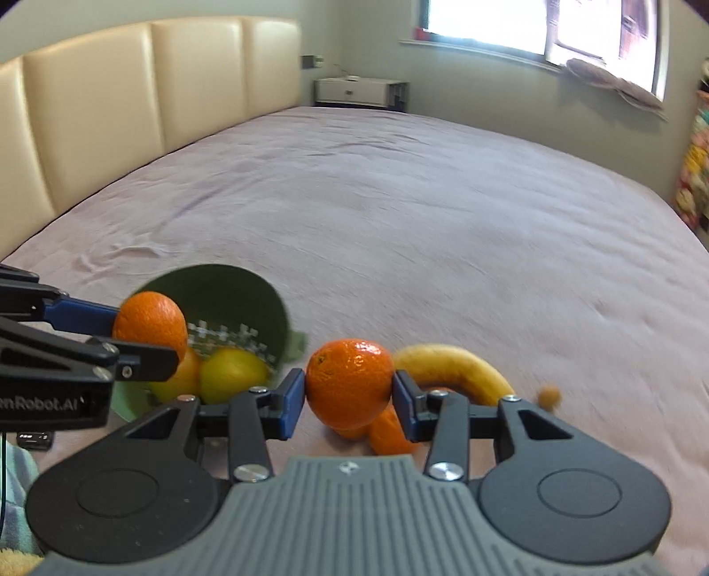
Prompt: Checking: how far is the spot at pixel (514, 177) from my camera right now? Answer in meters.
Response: Around 0.794 m

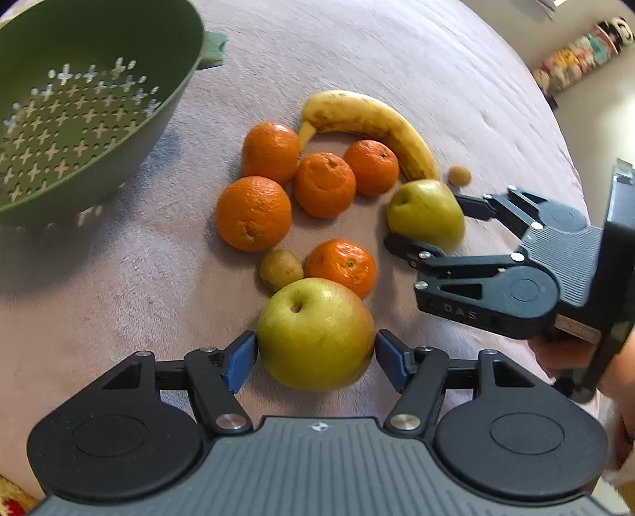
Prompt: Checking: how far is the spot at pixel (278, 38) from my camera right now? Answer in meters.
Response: Around 0.247 m

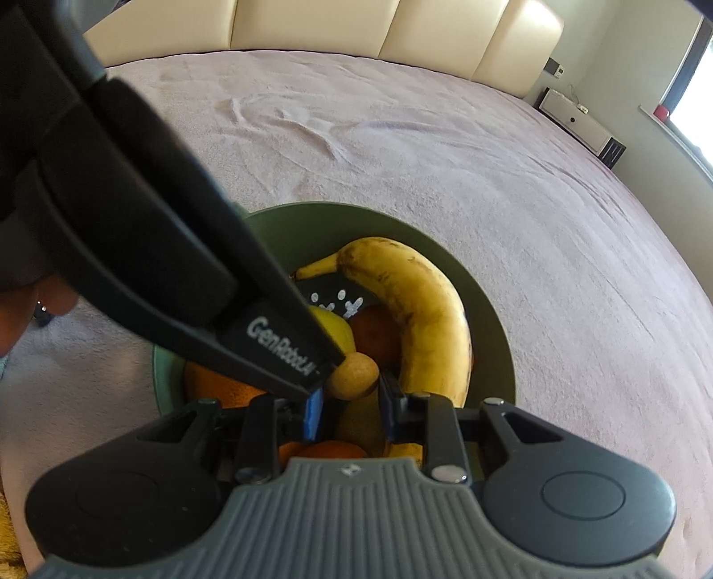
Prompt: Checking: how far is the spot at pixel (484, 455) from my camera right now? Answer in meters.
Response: Around 0.078 m

